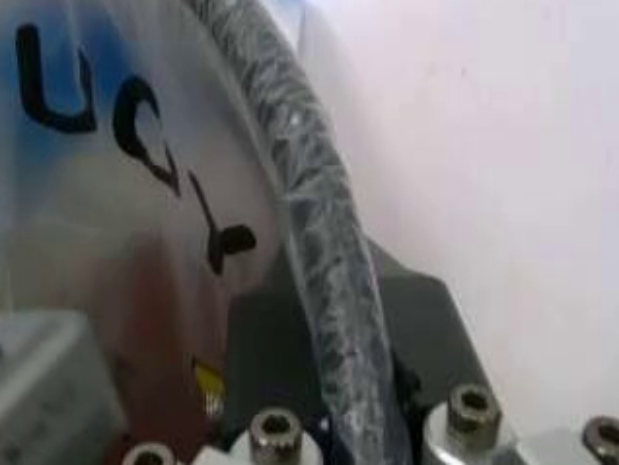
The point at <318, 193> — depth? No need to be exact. It's 0.10 m away.
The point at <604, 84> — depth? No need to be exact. It's 0.43 m away.
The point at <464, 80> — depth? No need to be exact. It's 0.43 m away.
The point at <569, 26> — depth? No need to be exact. It's 0.42 m away.
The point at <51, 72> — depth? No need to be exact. It's 0.16 m away.
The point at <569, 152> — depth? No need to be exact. It's 0.44 m away.
